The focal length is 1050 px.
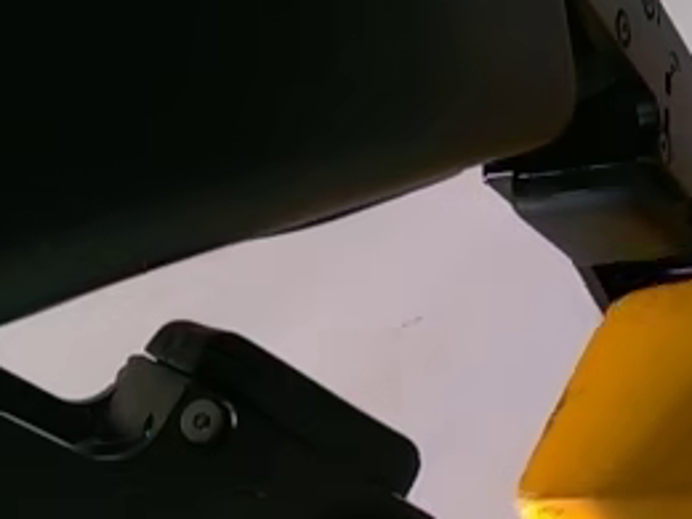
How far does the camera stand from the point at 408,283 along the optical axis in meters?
0.347

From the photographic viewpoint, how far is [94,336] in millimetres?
485

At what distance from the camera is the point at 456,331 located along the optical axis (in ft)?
0.987

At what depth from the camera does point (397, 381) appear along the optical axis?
298mm

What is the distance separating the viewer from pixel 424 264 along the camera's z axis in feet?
1.154

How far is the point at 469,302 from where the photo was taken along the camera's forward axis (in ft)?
1.020
